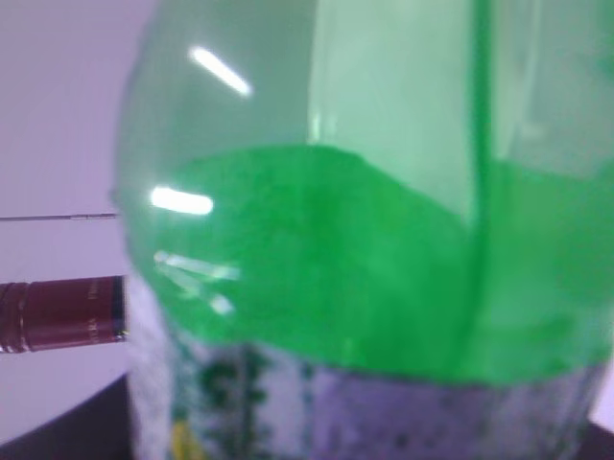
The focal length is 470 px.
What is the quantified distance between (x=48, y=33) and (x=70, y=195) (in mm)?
131

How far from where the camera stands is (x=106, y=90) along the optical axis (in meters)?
0.394

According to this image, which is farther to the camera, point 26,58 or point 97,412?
point 26,58

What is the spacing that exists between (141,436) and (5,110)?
1.328ft

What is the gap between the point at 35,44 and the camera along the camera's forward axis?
37.8 cm

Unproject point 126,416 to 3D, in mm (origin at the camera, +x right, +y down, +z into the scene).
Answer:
(-28, 30, 71)

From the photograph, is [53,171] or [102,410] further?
[53,171]

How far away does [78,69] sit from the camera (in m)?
0.387

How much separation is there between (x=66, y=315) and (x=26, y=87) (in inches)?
10.32

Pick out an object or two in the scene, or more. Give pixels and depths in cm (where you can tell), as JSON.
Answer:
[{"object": "wine bottle", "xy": [62, 315], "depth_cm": 20.4}, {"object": "green bottle wall", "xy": [384, 249]}]

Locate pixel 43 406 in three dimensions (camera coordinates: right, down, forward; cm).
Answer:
(-25.4, 18.2, 45.3)

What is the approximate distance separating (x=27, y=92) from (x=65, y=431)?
39.4 centimetres

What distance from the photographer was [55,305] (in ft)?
0.668

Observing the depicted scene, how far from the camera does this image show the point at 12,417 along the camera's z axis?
0.449 meters

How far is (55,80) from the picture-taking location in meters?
0.385

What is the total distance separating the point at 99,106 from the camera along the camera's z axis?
39.7cm

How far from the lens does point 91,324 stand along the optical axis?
207mm

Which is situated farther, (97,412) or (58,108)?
(58,108)
